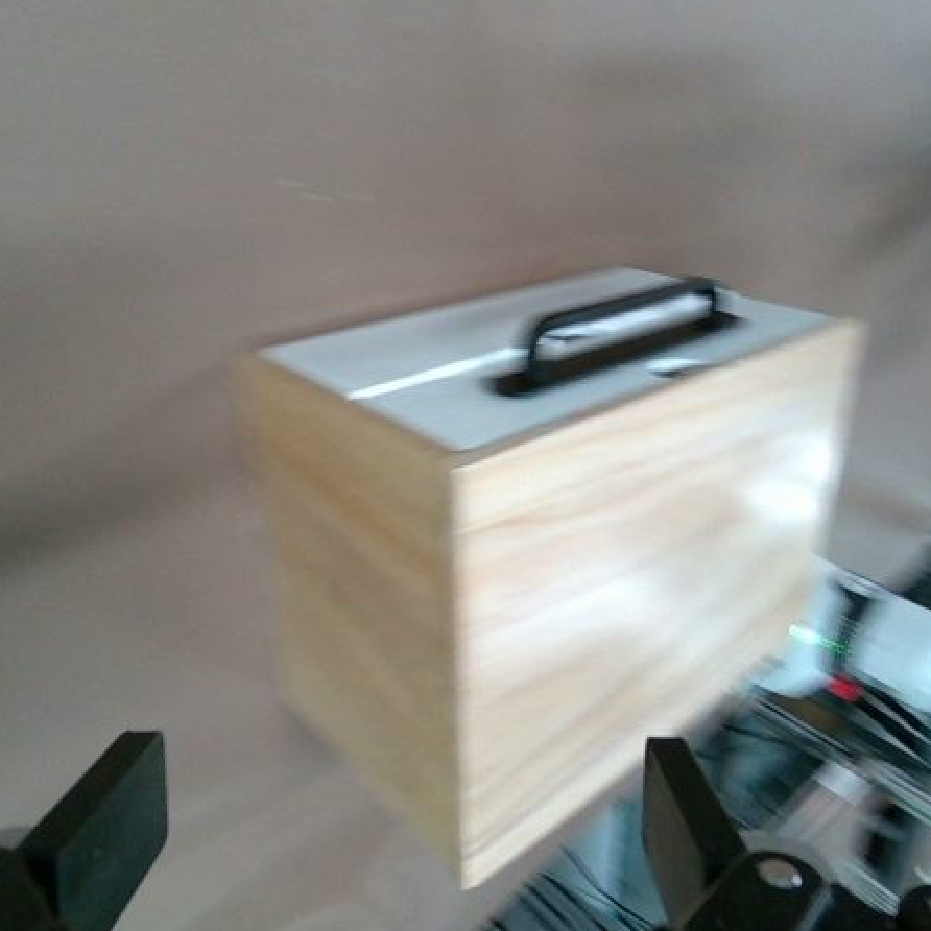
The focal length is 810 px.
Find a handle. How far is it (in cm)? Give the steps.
Position in the image: (543, 372)
Edges: (599, 302), (618, 362)
Size in the image = sqrt((618 - 599)^2 + (362 - 302)^2) = 63 px
Real size ≈ 3.5 cm
Distance from the camera = focal length * real size / size in the image = 810 * 3.5 / 63 = 45.0 cm
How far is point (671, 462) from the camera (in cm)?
43.3
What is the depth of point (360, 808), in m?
0.681
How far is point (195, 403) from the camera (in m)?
0.471
